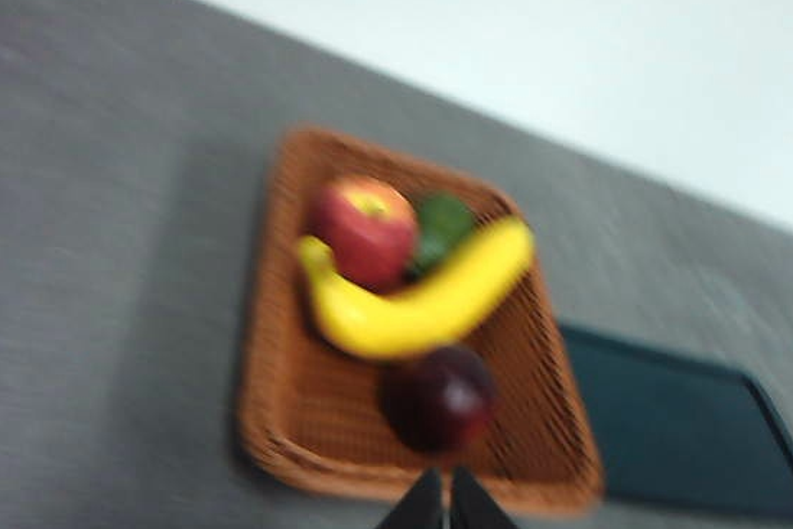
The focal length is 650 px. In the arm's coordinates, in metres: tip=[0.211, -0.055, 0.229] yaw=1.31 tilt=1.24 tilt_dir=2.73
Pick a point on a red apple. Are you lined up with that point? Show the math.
Red apple: at (366, 227)
Where the gripper would land if lowered vertically: below the image
Error right in the image ≈ 0.000 m
Error up in the image ≈ 0.266 m
Image right, in the arm's axes = (cos(yaw), sin(yaw)) = (cos(1.31), sin(1.31)) = (0.258, 0.966)
Image up, in the arm's axes = (-sin(yaw), cos(yaw)) = (-0.966, 0.258)
Move = error right · image right + error up · image up = 0.000 · (0.258, 0.966) + 0.266 · (-0.966, 0.258) = (-0.257, 0.069) m
Goal = tip + move = (0.211, -0.055) + (-0.257, 0.069) = (-0.046, 0.014) m
Length of the move = √((-0.257)² + 0.069²) = 0.266 m
Lined up (within 0.02 m)? 0.266 ≥ 0.02, so no
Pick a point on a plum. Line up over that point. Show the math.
Plum: at (436, 398)
Where the gripper would land if lowered vertically: below the image
Error right in the image ≈ 0.058 m
Error up in the image ≈ 0.169 m
Image right, in the arm's axes = (cos(yaw), sin(yaw)) = (cos(1.31), sin(1.31)) = (0.258, 0.966)
Image up, in the arm's axes = (-sin(yaw), cos(yaw)) = (-0.966, 0.258)
Move = error right · image right + error up · image up = 0.058 · (0.258, 0.966) + 0.169 · (-0.966, 0.258) = (-0.148, 0.100) m
Goal = tip + move = (0.211, -0.055) + (-0.148, 0.100) = (0.063, 0.045) m
Length of the move = √((-0.148)² + 0.100²) = 0.179 m
Already lined up (within 0.02 m)? 0.179 ≥ 0.02, so no
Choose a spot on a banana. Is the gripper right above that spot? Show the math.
Banana: at (415, 304)
Where the gripper would land if lowered vertically: below the image
Error right in the image ≈ 0.043 m
Error up in the image ≈ 0.242 m
Image right, in the arm's axes = (cos(yaw), sin(yaw)) = (cos(1.31), sin(1.31)) = (0.258, 0.966)
Image up, in the arm's axes = (-sin(yaw), cos(yaw)) = (-0.966, 0.258)
Move = error right · image right + error up · image up = 0.043 · (0.258, 0.966) + 0.242 · (-0.966, 0.258) = (-0.223, 0.104) m
Goal = tip + move = (0.211, -0.055) + (-0.223, 0.104) = (-0.012, 0.049) m
Length of the move = √((-0.223)² + 0.104²) = 0.246 m
Lined up (within 0.02 m)? 0.246 ≥ 0.02, so no
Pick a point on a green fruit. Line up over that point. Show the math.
Green fruit: at (444, 220)
Where the gripper would land if lowered vertically: below the image
Error right in the image ≈ 0.056 m
Error up in the image ≈ 0.323 m
Image right, in the arm's axes = (cos(yaw), sin(yaw)) = (cos(1.31), sin(1.31)) = (0.258, 0.966)
Image up, in the arm's axes = (-sin(yaw), cos(yaw)) = (-0.966, 0.258)
Move = error right · image right + error up · image up = 0.056 · (0.258, 0.966) + 0.323 · (-0.966, 0.258) = (-0.298, 0.137) m
Goal = tip + move = (0.211, -0.055) + (-0.298, 0.137) = (-0.087, 0.082) m
Length of the move = √((-0.298)² + 0.137²) = 0.328 m
Already lined up (within 0.02 m)? 0.328 ≥ 0.02, so no
